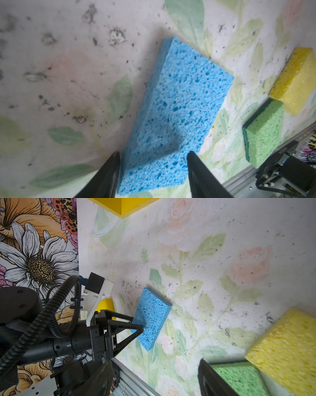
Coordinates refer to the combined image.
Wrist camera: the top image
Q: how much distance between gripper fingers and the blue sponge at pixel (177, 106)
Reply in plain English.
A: roughly 0.048 metres
